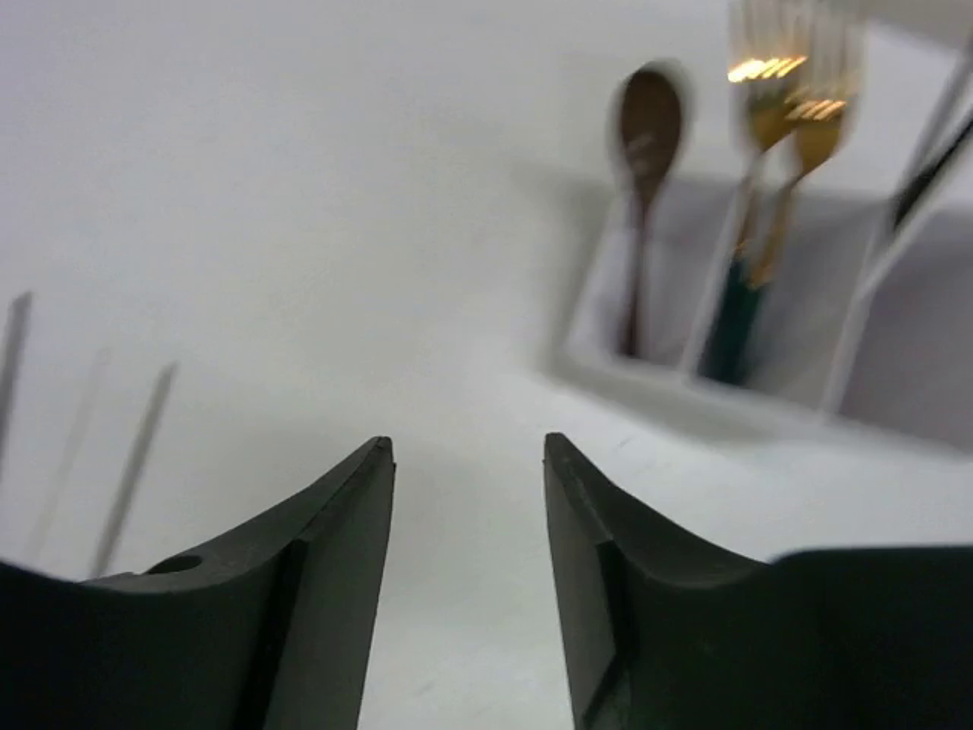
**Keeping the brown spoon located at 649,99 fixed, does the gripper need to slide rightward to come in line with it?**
Yes

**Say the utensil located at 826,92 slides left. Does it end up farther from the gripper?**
No

